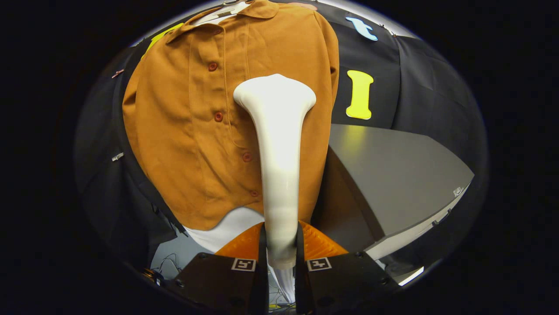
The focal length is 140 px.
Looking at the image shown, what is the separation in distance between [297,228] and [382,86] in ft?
2.894

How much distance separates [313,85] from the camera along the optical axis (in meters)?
0.172

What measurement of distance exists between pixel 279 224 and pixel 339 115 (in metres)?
0.672

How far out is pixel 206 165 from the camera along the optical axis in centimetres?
21.8

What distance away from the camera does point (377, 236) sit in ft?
0.268

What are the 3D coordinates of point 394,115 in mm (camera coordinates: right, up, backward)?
(694, 343, -644)

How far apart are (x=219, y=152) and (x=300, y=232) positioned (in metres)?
0.174

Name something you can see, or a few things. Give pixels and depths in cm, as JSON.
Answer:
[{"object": "white garment steamer", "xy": [279, 145], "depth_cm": 12.4}, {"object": "grey table", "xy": [393, 175], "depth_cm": 14.0}, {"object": "brown button-up shirt", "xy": [188, 131], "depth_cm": 18.7}]

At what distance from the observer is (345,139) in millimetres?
243

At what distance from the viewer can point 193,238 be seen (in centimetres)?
29.8

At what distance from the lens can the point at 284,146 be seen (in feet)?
0.409

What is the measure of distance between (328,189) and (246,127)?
16.7 centimetres

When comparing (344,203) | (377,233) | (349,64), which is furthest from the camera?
(349,64)

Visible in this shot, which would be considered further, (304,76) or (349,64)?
(349,64)

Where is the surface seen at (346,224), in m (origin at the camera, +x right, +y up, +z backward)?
(0.075, -0.083, -0.144)

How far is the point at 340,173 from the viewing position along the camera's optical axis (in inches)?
6.86

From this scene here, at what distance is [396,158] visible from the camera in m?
0.180
